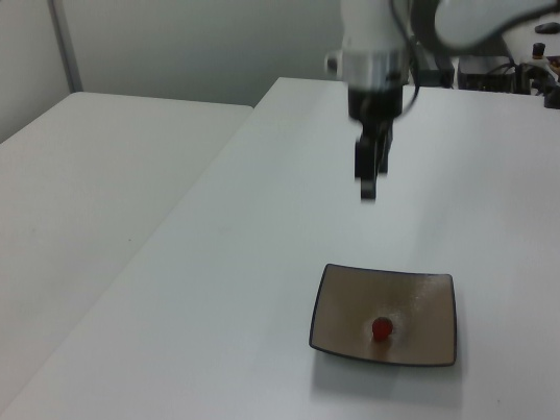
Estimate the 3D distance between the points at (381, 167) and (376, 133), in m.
0.120
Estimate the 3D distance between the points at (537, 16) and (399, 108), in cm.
21.4
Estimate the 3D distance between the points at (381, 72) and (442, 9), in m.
0.138
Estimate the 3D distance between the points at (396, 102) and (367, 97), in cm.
4.2
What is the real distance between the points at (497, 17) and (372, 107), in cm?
20.2
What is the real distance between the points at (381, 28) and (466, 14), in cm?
12.8
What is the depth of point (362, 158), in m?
0.874
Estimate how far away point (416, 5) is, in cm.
72.8
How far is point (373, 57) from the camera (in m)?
0.821
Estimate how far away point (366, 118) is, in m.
0.875
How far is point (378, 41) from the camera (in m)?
0.811
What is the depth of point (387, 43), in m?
0.812
